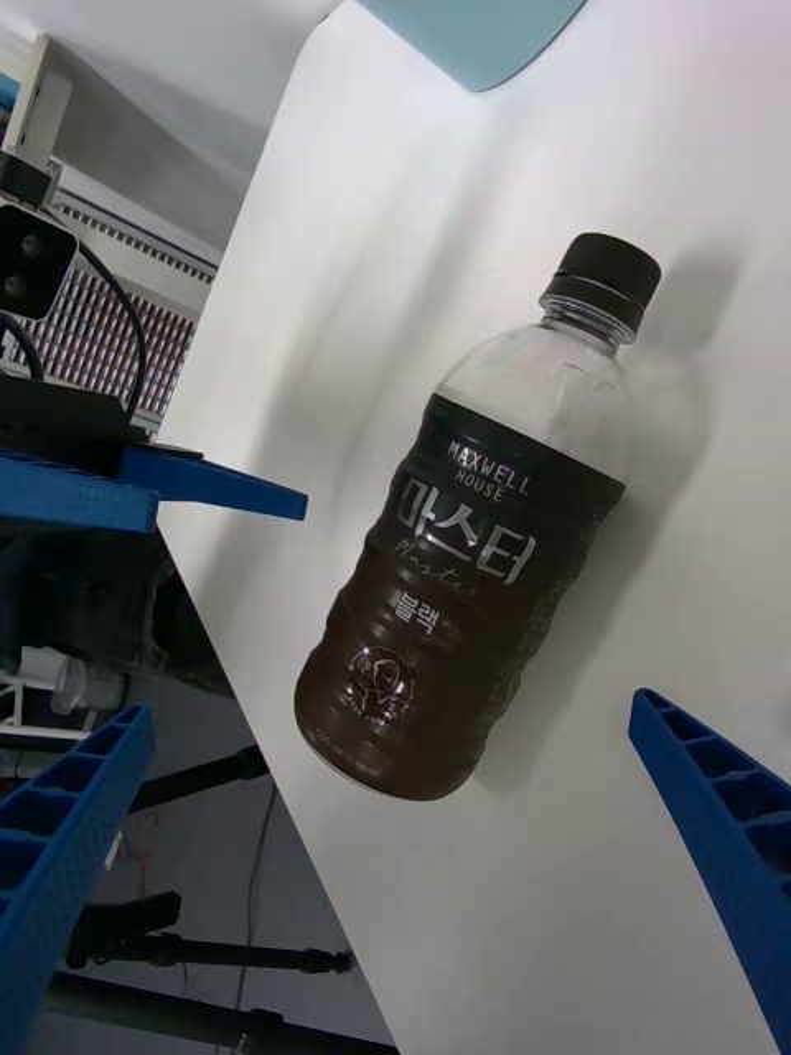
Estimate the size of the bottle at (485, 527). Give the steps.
Physical span: about 18.2 cm
Edge pixels: (358, 782), (627, 244)
Span in the image = sqrt((627 - 358)^2 + (782 - 244)^2) = 602 px
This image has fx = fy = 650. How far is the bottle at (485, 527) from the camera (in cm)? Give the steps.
Depth = focal length * physical span / span in the image = 650 * 18.2 / 602 = 19.7 cm
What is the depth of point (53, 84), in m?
1.282
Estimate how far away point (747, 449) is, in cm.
18.8
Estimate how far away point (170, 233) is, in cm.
286.5
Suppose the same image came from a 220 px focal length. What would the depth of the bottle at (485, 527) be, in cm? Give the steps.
Depth = focal length * physical span / span in the image = 220 * 18.2 / 602 = 6.7 cm
